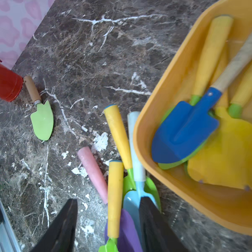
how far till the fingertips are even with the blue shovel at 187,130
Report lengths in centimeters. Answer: 11.5cm more.
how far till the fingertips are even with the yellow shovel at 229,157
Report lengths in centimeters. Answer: 7.6cm more.
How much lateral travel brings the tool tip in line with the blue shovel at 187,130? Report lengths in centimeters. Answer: Close to 11.5cm right.
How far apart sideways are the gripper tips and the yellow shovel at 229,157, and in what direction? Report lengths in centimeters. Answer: 14.9cm right to line up with the yellow shovel at 229,157.
